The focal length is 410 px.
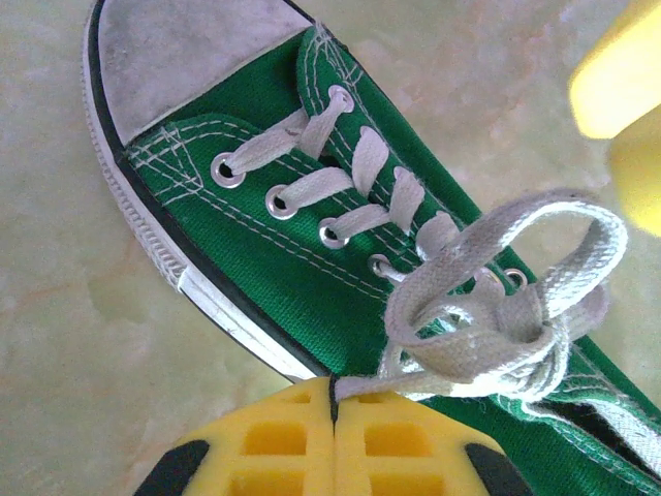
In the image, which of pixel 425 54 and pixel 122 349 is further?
pixel 425 54

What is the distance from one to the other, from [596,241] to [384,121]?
76mm

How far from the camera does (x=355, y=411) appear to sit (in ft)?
0.239

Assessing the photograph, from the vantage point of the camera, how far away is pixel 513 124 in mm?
187

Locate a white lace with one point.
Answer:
(485, 310)

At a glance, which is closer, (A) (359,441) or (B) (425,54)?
(A) (359,441)

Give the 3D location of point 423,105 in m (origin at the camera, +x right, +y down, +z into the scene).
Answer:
(0.041, -0.062, 0.177)

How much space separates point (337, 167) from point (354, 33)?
103 mm

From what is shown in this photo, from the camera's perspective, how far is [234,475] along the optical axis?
0.190 feet

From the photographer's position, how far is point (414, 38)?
188 millimetres

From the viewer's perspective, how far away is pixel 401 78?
179 millimetres

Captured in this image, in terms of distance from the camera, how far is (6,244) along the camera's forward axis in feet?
0.400

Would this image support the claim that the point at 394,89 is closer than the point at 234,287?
No

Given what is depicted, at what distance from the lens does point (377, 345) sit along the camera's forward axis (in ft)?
0.358

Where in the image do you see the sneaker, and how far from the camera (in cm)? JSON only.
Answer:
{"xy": [310, 279], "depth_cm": 11.1}

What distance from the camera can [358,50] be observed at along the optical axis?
0.583 feet

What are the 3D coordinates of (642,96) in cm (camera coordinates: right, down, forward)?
(6.5, -3.1, 8.3)

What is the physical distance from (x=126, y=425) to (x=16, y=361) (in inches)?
1.42

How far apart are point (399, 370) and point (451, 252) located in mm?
27
